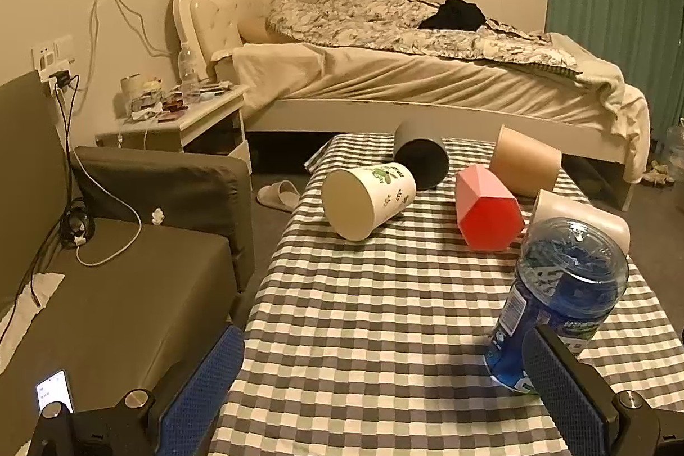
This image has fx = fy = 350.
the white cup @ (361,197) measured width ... 6 centimetres
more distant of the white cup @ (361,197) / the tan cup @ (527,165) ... the tan cup
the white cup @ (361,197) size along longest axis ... 9 centimetres
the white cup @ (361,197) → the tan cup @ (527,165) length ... 22 centimetres
